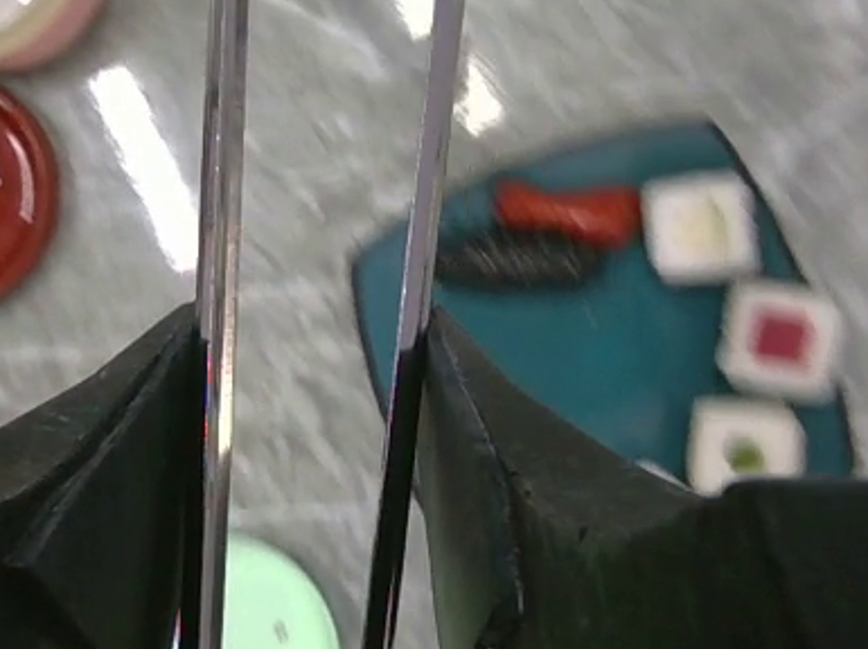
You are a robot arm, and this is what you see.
<question>How far should you strafe to line up with the mint-green lid in cm? No need to be exact.</question>
<answer>2 cm to the left</answer>
<question>would 7 cm of forward travel leave the gripper short of the mint-green lid</question>
<answer>no</answer>
